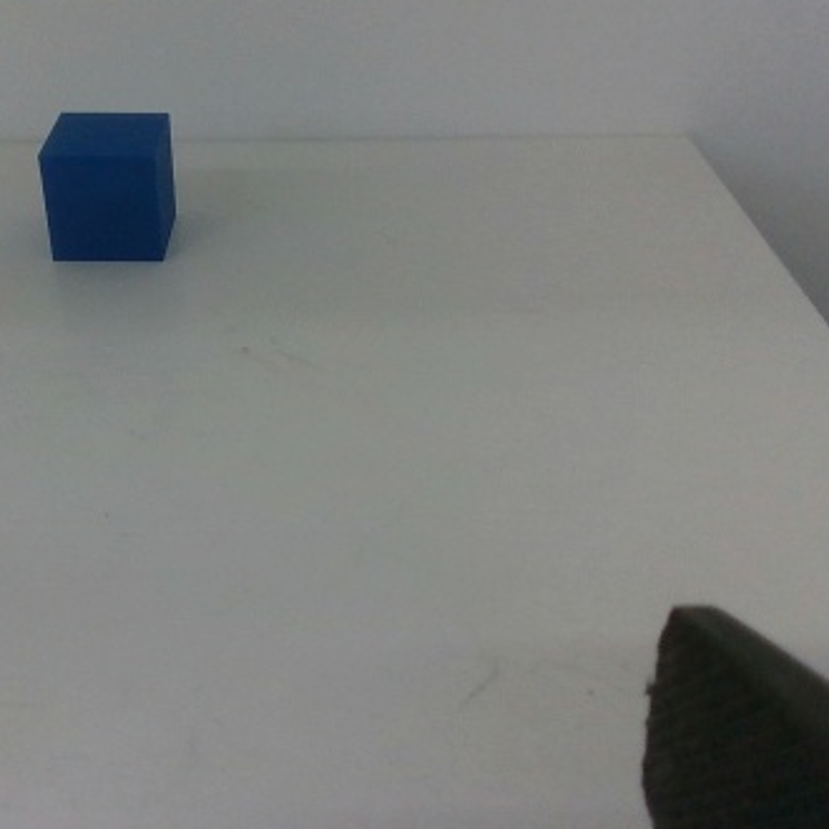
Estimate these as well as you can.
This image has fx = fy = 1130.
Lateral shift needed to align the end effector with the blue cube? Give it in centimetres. 7.2 to the left
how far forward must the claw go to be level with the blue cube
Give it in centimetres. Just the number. 39.6
